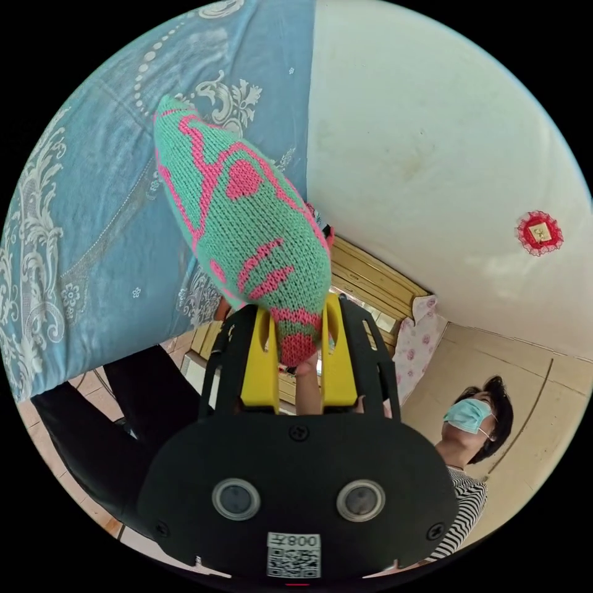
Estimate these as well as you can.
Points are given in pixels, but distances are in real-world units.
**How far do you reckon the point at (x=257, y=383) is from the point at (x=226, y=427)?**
24 mm

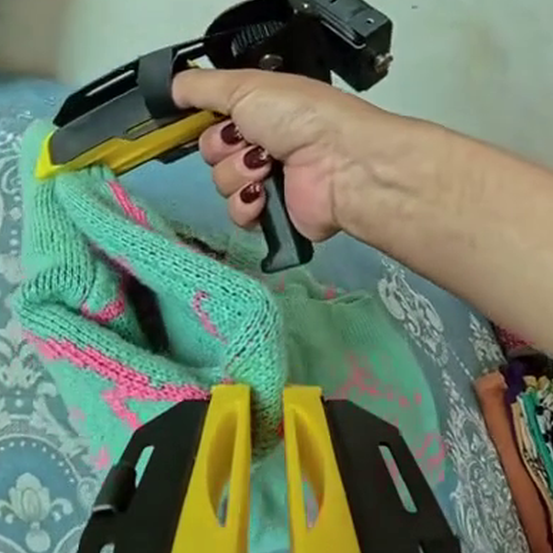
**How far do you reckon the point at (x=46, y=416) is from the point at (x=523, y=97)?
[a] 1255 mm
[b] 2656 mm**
[a] 1255 mm

